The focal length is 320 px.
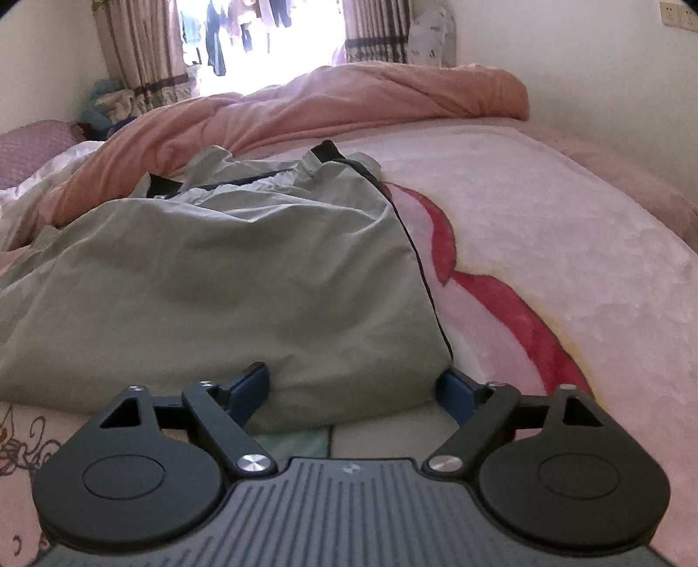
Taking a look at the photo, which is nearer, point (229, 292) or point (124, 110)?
point (229, 292)

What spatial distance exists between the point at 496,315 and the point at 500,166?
25.5 centimetres

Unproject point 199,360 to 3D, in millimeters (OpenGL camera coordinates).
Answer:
(-68, -26, -137)

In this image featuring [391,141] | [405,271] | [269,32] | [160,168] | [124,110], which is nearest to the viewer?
[405,271]

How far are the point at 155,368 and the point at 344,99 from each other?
724 mm

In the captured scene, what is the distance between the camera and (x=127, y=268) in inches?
6.02

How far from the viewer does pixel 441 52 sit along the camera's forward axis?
1792mm

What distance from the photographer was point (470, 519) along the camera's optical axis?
43mm

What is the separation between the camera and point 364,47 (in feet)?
6.483

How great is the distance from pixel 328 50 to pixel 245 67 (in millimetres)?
792

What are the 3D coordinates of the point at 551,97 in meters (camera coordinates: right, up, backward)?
(0.906, 0.919, -1.065)

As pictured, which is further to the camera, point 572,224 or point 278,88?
point 278,88

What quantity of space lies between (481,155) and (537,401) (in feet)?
1.248

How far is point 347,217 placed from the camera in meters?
0.163

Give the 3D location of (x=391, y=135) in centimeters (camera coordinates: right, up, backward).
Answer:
(7.2, 28.9, -52.0)

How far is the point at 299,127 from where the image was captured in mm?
675

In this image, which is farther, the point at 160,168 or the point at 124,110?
the point at 124,110

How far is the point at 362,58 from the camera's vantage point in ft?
6.672

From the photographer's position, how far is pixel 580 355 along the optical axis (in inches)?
5.54

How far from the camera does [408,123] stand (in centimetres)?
65.1

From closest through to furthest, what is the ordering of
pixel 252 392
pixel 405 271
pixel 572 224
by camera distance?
pixel 252 392, pixel 405 271, pixel 572 224

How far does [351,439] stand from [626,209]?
0.337m

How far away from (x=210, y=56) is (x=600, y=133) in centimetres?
312.9
